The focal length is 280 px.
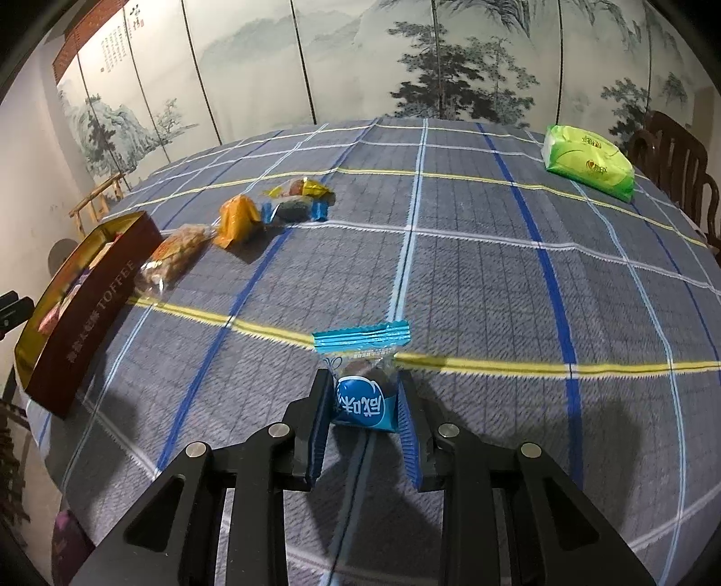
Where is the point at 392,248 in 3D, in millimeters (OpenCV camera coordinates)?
(22, -40, 194)

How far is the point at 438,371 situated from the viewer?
13.1 centimetres

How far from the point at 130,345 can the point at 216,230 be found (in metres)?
0.14

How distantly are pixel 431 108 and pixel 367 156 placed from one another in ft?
2.43

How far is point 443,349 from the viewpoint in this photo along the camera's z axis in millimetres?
139

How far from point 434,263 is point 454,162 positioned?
0.627 feet

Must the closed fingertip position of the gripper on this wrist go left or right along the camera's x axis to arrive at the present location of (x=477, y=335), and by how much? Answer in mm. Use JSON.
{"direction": "right", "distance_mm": 62}

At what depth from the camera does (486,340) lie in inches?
5.43

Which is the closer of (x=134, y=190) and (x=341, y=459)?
(x=341, y=459)

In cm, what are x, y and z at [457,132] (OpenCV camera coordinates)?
(15.8, -28.6, 37.7)

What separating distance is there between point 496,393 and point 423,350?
0.145 ft

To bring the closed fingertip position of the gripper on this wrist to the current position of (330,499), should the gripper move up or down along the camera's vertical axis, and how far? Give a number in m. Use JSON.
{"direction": "down", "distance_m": 0.047}

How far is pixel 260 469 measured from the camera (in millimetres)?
60

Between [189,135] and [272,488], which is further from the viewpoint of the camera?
[189,135]

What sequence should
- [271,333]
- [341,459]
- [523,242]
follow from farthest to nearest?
[523,242] > [271,333] > [341,459]

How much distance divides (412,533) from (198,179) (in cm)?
54.0

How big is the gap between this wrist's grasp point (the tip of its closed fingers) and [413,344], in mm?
34

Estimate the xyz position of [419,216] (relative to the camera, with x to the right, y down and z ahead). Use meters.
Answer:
(0.047, -0.073, 0.217)

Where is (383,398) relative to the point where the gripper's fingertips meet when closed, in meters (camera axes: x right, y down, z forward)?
(0.007, 0.000, -0.026)

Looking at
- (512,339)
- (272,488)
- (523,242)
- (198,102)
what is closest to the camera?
(272,488)

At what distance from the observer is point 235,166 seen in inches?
15.43

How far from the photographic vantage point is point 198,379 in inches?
5.62

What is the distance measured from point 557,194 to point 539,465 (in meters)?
0.29

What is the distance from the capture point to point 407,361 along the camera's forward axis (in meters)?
0.14

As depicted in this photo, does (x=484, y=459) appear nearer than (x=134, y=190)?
Yes

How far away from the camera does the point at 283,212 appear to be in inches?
8.77

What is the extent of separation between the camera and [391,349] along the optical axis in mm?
112
